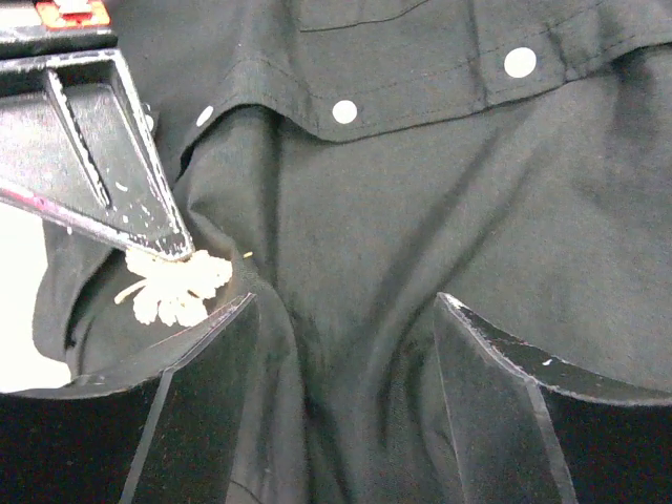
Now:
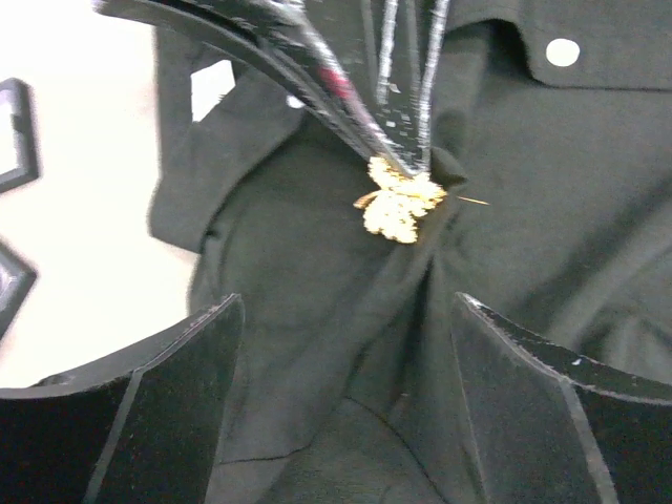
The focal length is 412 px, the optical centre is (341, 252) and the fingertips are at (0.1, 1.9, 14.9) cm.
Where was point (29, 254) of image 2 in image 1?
out of view
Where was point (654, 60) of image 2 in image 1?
[418, 99]
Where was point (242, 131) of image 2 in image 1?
[83, 248]
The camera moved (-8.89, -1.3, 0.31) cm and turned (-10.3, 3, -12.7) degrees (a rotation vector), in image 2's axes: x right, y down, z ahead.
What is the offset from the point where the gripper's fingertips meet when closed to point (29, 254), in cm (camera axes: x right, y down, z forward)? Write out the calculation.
In image 1: out of view, so can't triangulate
Depth by eye ≈ 25.9 cm
Right of the camera ≈ -19.9 cm
Down from the camera ≈ 0.1 cm
From the fingertips = (right, down, depth) − fingertips = (-19.9, 0.1, 25.9) − (0.1, 1.9, 14.9) = (-20.0, -1.8, 11.0) cm
Would closing now pinch that exact spot? no
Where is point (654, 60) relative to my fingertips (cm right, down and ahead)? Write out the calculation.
In image 1: (418, 99)
Lens distortion: small
Without the rotation = (418, 99) rotated by (10.3, -3, 12.7) degrees = (444, 31)
Disparity in x = 444 − 654 = -210 px
Pixels from centre = 444 − 341 = 103 px
Depth = (focal length × move right − pixels from centre × move ahead) ÷ disparity = (412 × (-8.89) − 103 × 0.31) ÷ (-210) = (-3662.68 − 31.93) ÷ (-210) = -3694.61 ÷ (-210) = 17.6 cm
Right of the camera ≈ 13.6 cm
Down from the camera ≈ -8.3 cm
From the fingertips = (right, down, depth) − fingertips = (13.6, -8.3, 17.6) − (0.1, 1.9, 14.9) = (13.5, -10.2, 2.7) cm
Would closing now pinch that exact spot? no
